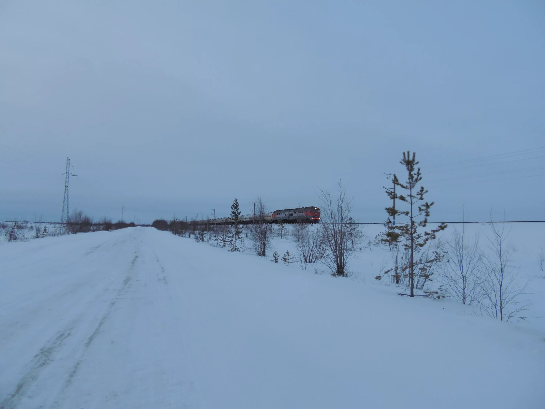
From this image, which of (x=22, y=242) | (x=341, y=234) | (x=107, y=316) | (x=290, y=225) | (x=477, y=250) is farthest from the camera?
(x=290, y=225)

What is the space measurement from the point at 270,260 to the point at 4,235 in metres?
27.6

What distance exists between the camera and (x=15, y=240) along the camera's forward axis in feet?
69.5

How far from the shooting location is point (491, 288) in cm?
688

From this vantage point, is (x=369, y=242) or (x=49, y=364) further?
(x=369, y=242)

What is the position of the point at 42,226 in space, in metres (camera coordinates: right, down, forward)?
(-43.47, 4.13, 49.00)

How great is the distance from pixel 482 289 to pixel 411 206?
10.6ft

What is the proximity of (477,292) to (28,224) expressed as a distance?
61.2 metres

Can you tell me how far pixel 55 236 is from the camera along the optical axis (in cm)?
2822

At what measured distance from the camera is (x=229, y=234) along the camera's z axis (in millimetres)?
25578

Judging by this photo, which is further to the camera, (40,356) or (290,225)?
(290,225)

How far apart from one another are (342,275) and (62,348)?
972cm

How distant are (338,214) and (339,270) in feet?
7.91

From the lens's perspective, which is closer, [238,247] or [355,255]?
[355,255]

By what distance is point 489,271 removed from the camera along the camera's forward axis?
920cm

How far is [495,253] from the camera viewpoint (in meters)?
14.6

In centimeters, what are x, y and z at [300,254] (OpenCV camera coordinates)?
(170, 304, 1595)

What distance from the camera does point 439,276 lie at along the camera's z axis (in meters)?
11.1

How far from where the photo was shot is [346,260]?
460 inches

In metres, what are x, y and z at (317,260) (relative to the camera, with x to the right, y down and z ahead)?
(2.56, 3.19, 14.90)

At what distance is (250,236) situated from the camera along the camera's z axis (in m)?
26.6

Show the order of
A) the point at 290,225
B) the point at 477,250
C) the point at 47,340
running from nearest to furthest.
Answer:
the point at 47,340 → the point at 477,250 → the point at 290,225

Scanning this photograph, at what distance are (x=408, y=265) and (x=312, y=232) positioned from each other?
28.1 ft
